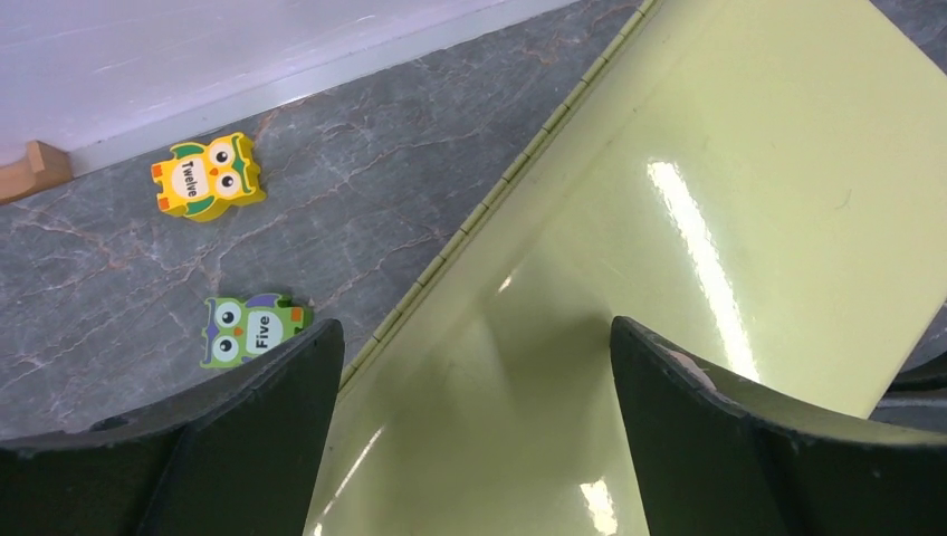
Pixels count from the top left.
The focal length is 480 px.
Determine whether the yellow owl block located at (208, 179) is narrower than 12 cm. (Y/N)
Y
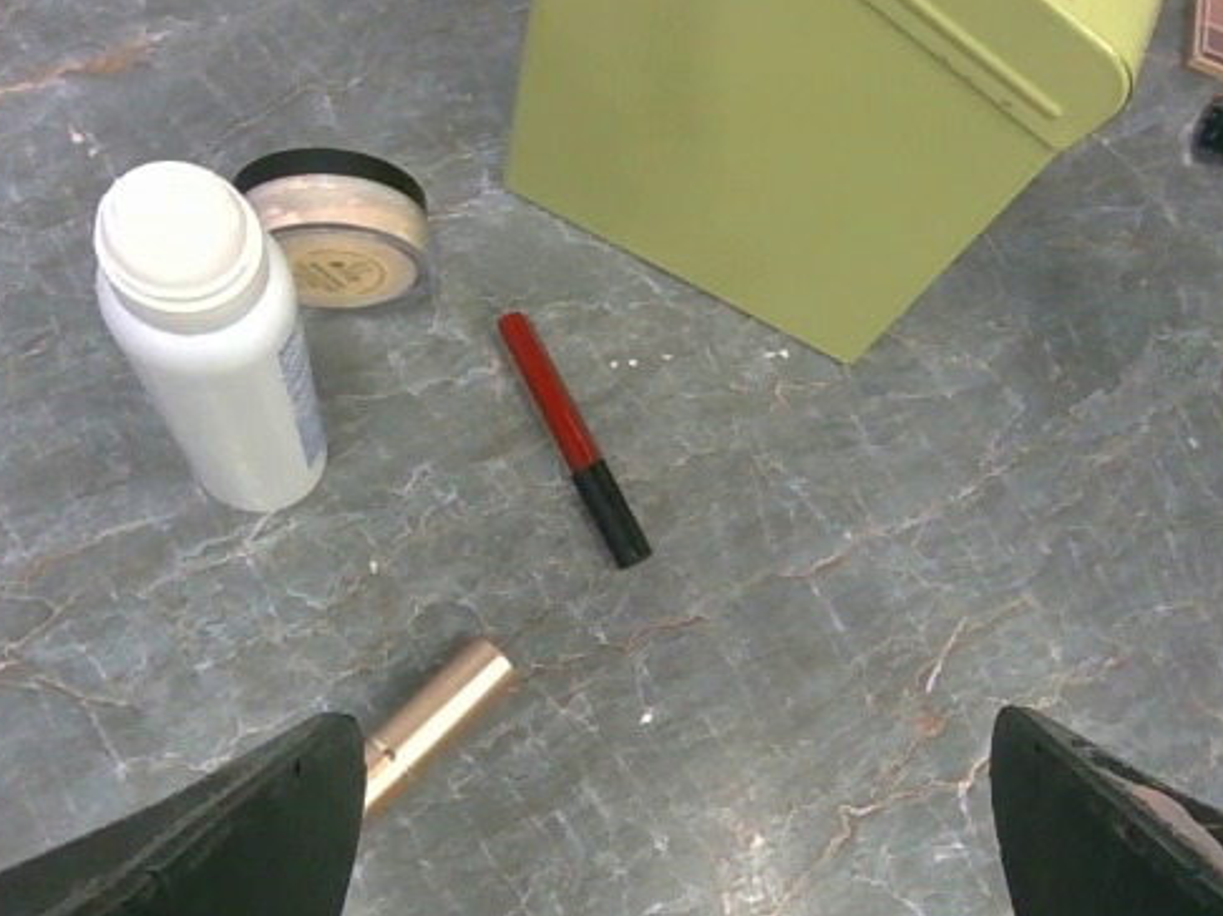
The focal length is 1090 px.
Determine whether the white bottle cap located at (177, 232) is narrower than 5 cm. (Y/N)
Y
